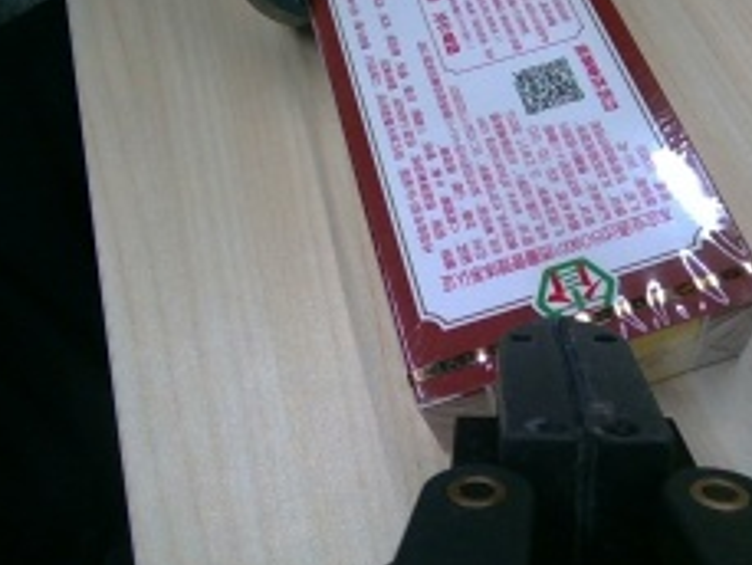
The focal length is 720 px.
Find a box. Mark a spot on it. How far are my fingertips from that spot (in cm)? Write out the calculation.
Where the fingertips would meet: at (541, 363), depth ≈ 11.2 cm
Box: at (513, 142), depth ≈ 12.9 cm
Ahead = object depth - fingertip depth = 12.9 - 11.2 = 1.7 cm
Right of the fingertips ≈ -0.4 cm
Down from the fingertips ≈ -3.9 cm
Distance = √(ahead² + right² + down²) = √(1.7² + (-0.4)² + (-3.9)²) = 4.3 cm
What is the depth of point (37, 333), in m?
0.240
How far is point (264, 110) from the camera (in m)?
0.173
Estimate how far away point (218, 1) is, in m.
0.192
